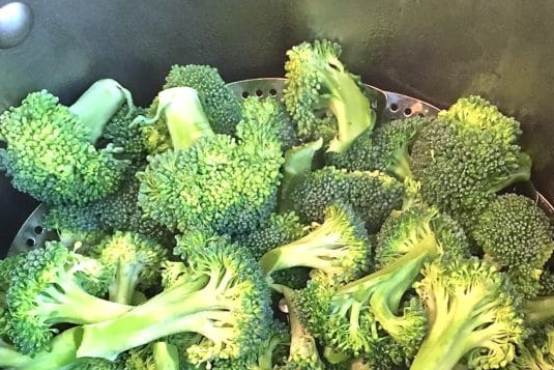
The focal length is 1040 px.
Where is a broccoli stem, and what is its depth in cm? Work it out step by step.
Location: (163, 319)
Edges: (80, 346), (221, 301)
Apparent span = sqrt((221 - 80)^2 + (346 - 301)^2) = 148 px
Physical span: about 5.1 cm
Distance from the camera = focal length * physical span / apparent span = 1040 * 5.1 / 148 = 35.8 cm
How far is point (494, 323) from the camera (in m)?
0.362
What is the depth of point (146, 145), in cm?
40.5
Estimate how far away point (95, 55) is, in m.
0.400
